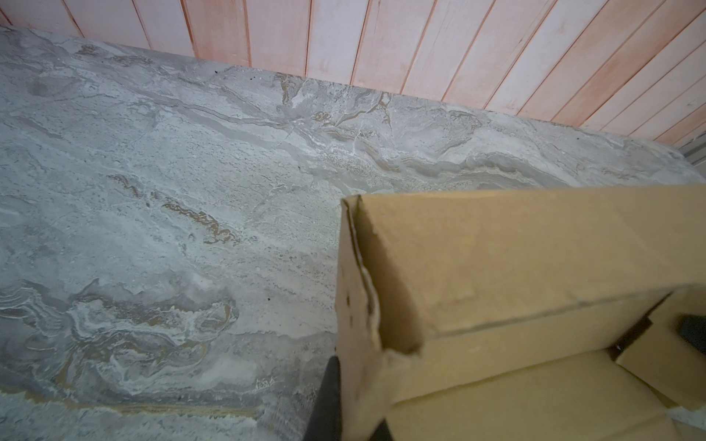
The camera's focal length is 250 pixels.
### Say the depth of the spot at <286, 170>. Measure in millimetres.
255 millimetres

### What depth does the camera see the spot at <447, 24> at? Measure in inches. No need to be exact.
12 inches

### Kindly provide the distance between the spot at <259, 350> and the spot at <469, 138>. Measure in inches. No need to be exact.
14 inches

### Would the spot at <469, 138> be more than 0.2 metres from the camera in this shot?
Yes

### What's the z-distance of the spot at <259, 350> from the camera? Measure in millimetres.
176 millimetres

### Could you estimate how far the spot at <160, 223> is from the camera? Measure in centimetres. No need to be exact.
20 centimetres

